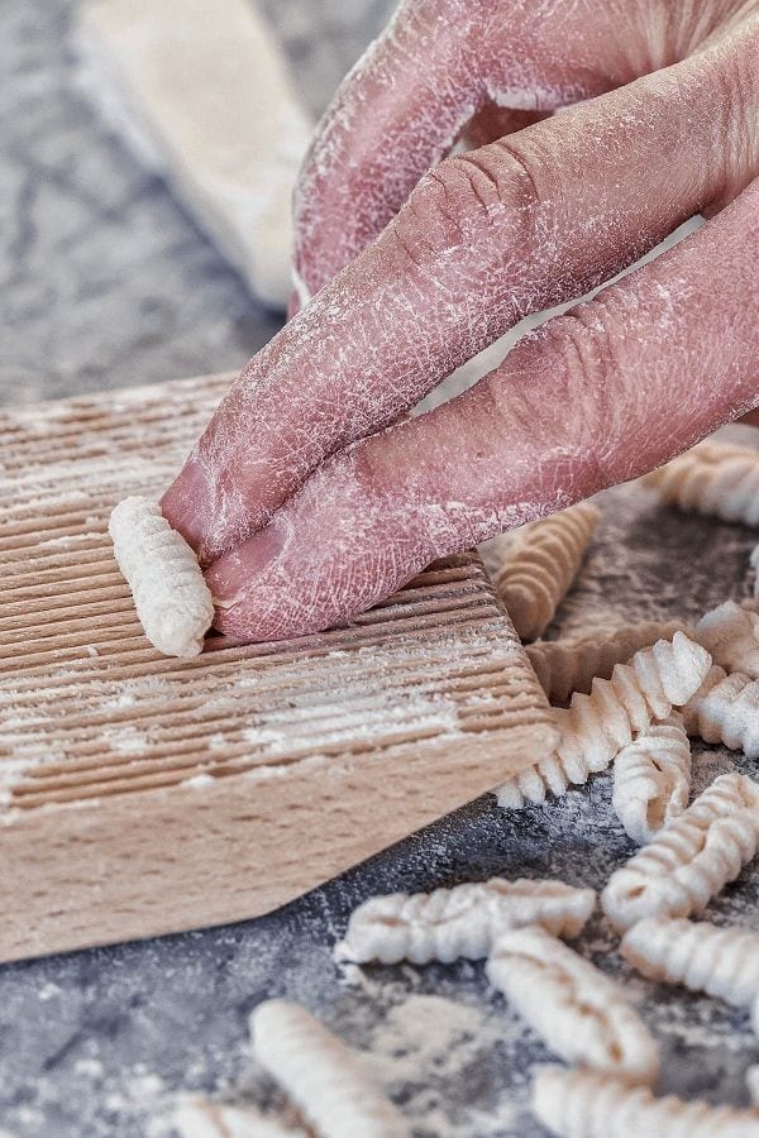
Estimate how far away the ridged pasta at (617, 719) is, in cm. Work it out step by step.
Opposite edges: (499, 805), (698, 644)
Physical size ≈ 3.2 cm
Size in the image = √((698 - 499)² + (805 - 644)²) = 256 px
Focal length ≈ 2770 px
Depth = focal length · physical size / size in the image = 2770 · 3.2 / 256 = 34.6 cm
